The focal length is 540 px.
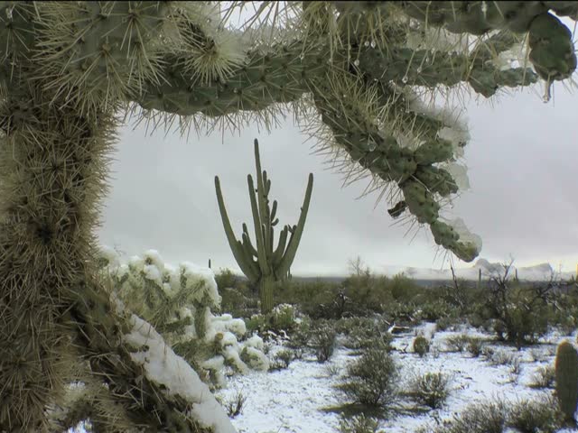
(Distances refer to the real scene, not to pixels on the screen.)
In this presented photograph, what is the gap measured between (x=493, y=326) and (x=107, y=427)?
9372 mm

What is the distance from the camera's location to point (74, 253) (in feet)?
6.13

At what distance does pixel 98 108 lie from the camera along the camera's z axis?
74.9 inches

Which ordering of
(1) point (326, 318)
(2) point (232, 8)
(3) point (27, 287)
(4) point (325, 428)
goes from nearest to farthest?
(2) point (232, 8)
(3) point (27, 287)
(4) point (325, 428)
(1) point (326, 318)

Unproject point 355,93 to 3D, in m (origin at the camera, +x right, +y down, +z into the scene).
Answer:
(0.25, -0.46, 2.03)

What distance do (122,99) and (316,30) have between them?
25.7 inches

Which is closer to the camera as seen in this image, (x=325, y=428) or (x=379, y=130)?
(x=379, y=130)

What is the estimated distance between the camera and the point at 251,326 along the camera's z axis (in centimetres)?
851

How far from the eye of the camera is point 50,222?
1.80 meters

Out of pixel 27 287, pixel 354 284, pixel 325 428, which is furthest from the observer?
pixel 354 284

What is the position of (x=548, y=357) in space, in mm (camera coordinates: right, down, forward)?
(3871, 2108, 8139)

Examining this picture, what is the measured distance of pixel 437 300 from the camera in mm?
14155

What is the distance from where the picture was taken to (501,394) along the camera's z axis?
6.22 metres

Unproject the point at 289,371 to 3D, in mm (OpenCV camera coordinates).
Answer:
(5, 1970, 6895)

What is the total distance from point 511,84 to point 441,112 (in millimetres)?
284

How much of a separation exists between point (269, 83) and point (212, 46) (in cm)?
34

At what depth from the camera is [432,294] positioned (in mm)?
15447

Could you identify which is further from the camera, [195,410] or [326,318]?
[326,318]

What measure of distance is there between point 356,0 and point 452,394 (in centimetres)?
601

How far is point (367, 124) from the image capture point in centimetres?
200

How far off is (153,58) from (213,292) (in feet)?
12.8

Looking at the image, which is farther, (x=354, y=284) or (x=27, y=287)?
(x=354, y=284)

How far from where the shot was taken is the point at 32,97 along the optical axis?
1815mm
